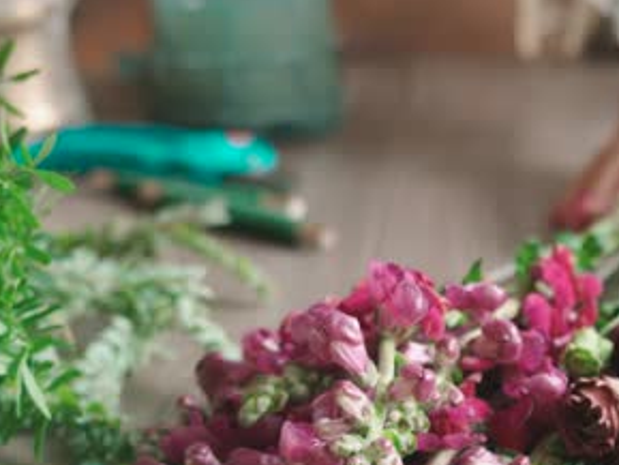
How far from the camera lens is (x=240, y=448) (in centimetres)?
68

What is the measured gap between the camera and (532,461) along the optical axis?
2.22 feet

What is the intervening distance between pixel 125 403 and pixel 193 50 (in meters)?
0.53

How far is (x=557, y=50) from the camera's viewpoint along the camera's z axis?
1562mm

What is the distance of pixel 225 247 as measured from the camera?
1081 millimetres

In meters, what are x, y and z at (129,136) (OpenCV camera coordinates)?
(-0.13, -0.07, 1.22)

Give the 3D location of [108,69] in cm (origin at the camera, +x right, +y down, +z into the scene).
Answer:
(-19, -16, 157)

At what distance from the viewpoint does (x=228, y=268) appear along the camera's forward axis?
3.39ft

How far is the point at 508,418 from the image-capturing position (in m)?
0.68

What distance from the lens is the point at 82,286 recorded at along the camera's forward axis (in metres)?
0.93

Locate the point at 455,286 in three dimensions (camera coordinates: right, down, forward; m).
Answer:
(0.07, 0.02, 0.72)

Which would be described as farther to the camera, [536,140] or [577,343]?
[536,140]

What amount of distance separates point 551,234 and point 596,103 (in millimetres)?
318

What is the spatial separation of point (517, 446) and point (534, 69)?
83 centimetres

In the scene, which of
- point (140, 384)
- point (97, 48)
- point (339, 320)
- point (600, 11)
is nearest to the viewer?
point (339, 320)

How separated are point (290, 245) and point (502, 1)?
8.21 ft

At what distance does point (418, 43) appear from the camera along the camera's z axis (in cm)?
327

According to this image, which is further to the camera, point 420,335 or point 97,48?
point 97,48

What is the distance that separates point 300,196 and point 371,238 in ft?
0.39

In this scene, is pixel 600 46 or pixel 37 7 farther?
pixel 600 46

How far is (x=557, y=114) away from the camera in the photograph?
1.33 metres

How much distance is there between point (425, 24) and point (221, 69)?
2.31m

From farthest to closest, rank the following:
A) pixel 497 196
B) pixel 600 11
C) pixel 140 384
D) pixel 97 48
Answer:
pixel 97 48
pixel 600 11
pixel 497 196
pixel 140 384
